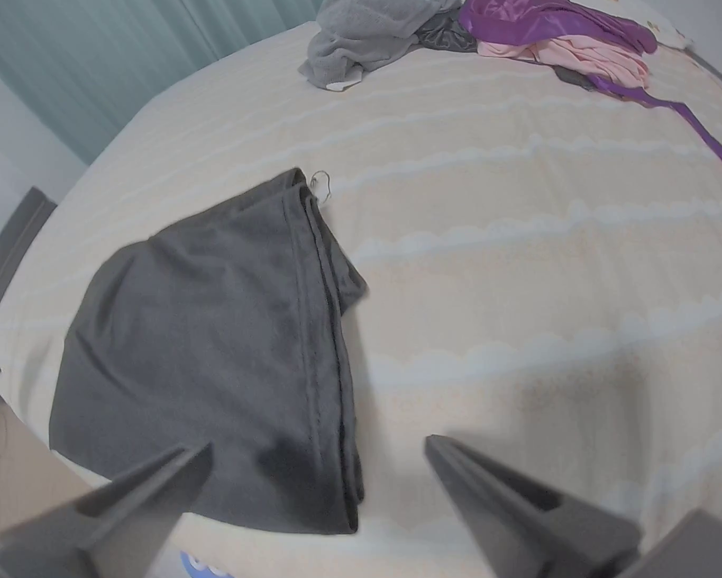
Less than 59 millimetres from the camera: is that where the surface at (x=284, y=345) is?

nope

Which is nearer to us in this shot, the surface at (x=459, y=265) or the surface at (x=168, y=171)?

surface at (x=459, y=265)

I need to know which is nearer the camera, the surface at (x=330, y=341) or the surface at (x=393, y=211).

surface at (x=330, y=341)

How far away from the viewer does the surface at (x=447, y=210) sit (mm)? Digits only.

178

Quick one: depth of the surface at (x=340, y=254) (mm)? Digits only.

172

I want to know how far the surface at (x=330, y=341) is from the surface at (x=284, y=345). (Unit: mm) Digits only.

25

